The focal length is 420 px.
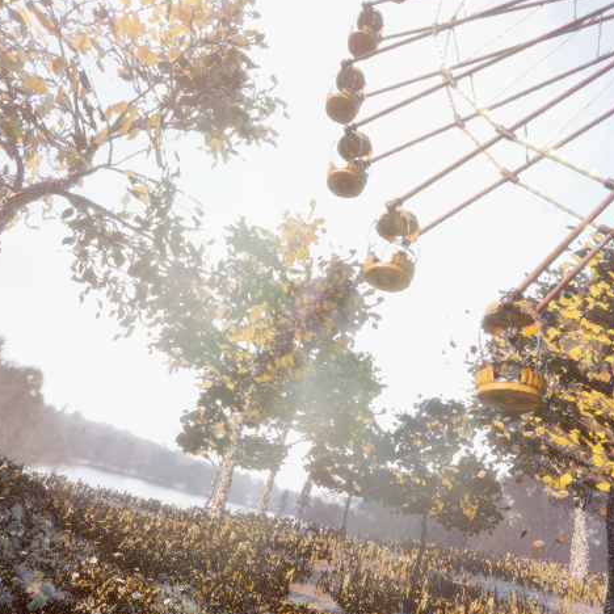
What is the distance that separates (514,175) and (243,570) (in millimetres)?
22097

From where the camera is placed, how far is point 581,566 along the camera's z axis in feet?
148

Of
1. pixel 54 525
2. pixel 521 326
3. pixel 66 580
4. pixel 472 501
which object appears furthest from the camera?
pixel 472 501

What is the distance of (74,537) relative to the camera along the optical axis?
60.2 ft

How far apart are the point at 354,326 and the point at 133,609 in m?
34.8

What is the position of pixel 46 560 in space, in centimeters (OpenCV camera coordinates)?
(-933, 919, 1625)

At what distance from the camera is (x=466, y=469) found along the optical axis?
92.2 ft

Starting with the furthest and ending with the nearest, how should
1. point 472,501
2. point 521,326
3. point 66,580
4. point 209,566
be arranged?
point 472,501
point 209,566
point 66,580
point 521,326

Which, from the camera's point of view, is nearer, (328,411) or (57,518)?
(57,518)

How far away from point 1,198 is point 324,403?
30.2 metres

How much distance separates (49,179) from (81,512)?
2500 centimetres

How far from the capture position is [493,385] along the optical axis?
10.2 meters

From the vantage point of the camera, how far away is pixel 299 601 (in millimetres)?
20382

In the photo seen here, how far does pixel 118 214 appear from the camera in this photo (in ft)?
101

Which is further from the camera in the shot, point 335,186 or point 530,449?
point 530,449

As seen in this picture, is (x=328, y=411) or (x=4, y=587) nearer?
(x=4, y=587)

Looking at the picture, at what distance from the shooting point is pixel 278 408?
43.1 m

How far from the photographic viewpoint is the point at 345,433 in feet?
133

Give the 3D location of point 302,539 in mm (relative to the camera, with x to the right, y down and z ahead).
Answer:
(-139, 17945, 33013)

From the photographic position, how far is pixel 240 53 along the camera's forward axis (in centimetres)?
2618

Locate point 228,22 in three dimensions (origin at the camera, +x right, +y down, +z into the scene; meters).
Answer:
(-4.29, -16.19, 23.89)

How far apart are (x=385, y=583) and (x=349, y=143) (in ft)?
74.3

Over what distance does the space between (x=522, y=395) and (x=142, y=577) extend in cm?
1571
